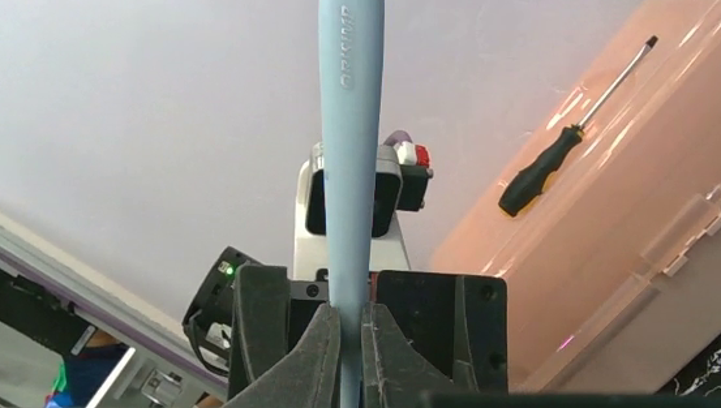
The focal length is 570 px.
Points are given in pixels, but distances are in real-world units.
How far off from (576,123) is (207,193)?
16.77 inches

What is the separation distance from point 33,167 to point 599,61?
2.160ft

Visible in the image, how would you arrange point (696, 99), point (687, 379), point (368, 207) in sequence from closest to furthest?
point (368, 207), point (696, 99), point (687, 379)

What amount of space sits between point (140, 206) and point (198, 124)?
5.16 inches

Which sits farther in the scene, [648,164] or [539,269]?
[539,269]

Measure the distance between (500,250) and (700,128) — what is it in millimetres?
190

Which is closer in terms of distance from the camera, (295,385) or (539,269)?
(295,385)

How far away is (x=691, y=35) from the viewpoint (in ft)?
1.518

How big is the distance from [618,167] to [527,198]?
8.7 cm

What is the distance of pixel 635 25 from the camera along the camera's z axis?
1.866ft

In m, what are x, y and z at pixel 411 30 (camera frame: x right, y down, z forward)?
(0.056, -0.190, 0.638)

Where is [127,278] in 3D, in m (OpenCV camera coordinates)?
(-0.304, 0.097, 0.730)

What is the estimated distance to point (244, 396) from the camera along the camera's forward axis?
0.085 metres

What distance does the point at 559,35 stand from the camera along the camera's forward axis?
63.3 centimetres

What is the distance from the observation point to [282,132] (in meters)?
0.672

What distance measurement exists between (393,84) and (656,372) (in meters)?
0.404

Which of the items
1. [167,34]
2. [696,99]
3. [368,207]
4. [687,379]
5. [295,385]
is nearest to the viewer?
[295,385]

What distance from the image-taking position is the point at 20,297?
32.22 inches

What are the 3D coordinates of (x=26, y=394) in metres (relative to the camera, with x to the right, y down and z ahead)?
(-1.728, 0.984, 2.841)

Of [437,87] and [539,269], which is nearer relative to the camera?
[539,269]

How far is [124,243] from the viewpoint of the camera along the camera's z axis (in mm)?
715

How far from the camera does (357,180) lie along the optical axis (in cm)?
13.6

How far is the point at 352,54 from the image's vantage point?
0.425ft
